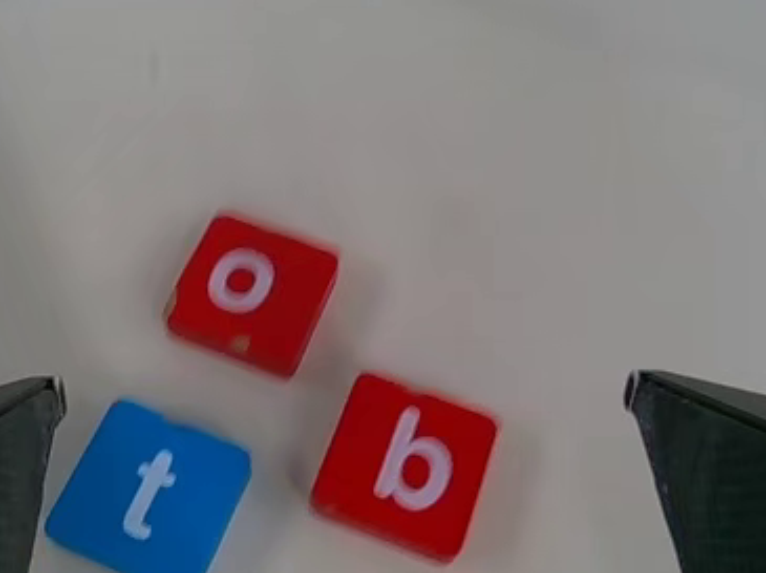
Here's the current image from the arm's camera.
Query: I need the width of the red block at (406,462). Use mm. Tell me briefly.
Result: The red block at (406,462) is roughly 31 mm across.
